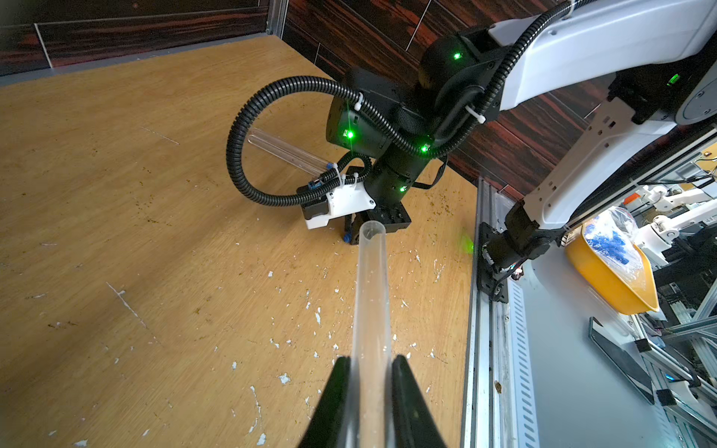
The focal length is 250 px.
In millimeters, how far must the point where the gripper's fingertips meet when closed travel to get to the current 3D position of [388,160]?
226

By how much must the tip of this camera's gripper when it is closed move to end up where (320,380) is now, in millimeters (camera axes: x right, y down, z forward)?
(-54, 115, 193)

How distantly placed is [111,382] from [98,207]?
18.0 centimetres

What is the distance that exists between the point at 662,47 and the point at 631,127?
8.8 cm

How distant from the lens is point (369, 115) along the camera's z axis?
23.3 centimetres

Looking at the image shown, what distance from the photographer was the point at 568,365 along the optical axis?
49.7cm

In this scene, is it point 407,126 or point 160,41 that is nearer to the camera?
point 407,126

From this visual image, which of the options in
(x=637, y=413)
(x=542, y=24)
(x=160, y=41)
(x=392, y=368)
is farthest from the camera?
(x=637, y=413)

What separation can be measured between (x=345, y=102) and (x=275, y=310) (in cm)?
23.6

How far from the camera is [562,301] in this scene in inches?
24.22

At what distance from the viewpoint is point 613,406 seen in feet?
1.601

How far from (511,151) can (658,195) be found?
29.43 inches

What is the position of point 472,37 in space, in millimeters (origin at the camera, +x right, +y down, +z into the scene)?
(98, -165, 234)

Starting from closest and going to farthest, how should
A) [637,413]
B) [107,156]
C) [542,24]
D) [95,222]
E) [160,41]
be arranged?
[542,24] → [95,222] → [107,156] → [160,41] → [637,413]

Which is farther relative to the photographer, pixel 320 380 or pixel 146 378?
pixel 320 380

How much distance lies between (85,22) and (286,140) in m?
0.298

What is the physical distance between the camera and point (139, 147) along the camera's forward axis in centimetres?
34.3

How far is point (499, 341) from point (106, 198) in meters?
0.603

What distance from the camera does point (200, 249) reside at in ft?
1.004

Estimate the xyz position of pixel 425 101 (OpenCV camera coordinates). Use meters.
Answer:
(0.057, -0.115, 0.247)

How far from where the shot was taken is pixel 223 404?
240mm

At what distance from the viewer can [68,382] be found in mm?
205

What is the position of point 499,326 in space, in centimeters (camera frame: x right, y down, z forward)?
(24.6, 17.4, 47.0)

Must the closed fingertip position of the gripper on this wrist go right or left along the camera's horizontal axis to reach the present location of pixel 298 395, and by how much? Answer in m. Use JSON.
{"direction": "left", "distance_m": 0.075}

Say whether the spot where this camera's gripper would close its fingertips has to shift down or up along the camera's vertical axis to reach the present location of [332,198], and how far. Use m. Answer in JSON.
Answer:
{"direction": "up", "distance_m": 0.082}

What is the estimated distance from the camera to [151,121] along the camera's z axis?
37.2cm

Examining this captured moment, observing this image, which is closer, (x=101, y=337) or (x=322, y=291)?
(x=101, y=337)
